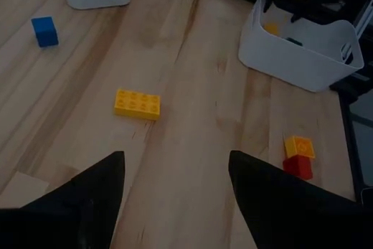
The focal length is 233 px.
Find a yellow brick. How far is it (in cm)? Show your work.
Position in the image: (137, 105)
Opposite edges: (115, 101), (160, 109)
Size in pixels = sqrt((160 - 115)^2 + (109 - 101)^2) = 46 px
Physical size: about 6.4 cm
Distance from the camera = focal length * physical size / size in pixels = 233 * 6.4 / 46 = 32.4 cm
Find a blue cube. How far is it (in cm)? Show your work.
Position in the image: (44, 31)
Opposite edges: (35, 34), (55, 29)
Size in pixels = sqrt((55 - 35)^2 + (34 - 29)^2) = 21 px
Physical size: about 3.0 cm
Distance from the camera = focal length * physical size / size in pixels = 233 * 3.0 / 21 = 33.3 cm
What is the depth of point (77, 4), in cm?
40.9
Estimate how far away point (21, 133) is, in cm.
29.4
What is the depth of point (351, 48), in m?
0.420
